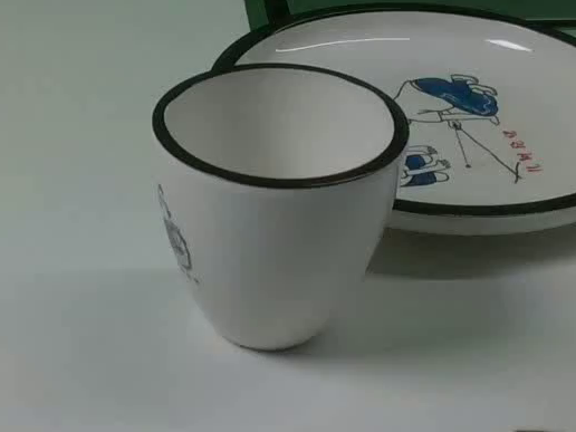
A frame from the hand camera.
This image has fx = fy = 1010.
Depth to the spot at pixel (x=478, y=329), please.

Maybe 13.6 inches.

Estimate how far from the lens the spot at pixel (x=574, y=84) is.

I'd estimate 18.5 inches.

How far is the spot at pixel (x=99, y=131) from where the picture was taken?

About 17.4 inches from the camera.

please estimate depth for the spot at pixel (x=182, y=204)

Estimated at 11.3 inches.

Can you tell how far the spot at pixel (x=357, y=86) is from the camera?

12.7 inches, roughly.

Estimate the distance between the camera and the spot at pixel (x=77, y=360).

Approximately 12.7 inches.

